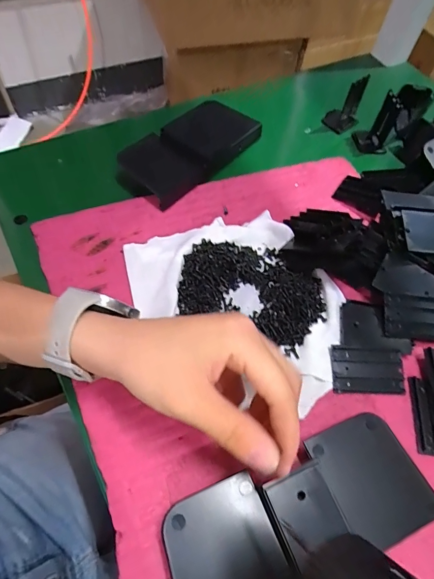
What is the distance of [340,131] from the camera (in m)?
0.443

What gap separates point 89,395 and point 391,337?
231 mm

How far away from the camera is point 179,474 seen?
0.240m

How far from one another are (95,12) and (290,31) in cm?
59.0

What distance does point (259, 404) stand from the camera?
23.6 centimetres

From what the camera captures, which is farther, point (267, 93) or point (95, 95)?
point (95, 95)

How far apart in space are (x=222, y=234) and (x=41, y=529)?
0.349 meters

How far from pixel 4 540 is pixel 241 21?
4.159 feet

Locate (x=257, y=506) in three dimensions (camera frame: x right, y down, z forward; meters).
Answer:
(0.023, 0.127, 0.216)

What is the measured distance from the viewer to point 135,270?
1.025ft

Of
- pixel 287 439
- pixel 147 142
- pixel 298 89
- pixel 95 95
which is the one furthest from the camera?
pixel 95 95

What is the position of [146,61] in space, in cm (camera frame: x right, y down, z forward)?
(-26.5, -85.5, 139.2)

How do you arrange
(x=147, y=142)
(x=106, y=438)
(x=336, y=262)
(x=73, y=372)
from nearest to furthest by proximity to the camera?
1. (x=73, y=372)
2. (x=106, y=438)
3. (x=336, y=262)
4. (x=147, y=142)

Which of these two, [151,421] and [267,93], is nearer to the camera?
[151,421]

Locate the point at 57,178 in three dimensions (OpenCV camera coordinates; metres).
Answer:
(-0.172, -0.120, 0.400)

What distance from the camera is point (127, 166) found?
0.389 meters

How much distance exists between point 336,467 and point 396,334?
0.377ft

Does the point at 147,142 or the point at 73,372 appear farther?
the point at 147,142

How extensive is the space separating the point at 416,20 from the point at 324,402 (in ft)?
1.671

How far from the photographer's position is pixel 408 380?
0.924 ft

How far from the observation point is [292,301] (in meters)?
0.299

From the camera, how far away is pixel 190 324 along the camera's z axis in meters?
0.209

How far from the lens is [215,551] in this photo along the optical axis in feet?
0.672
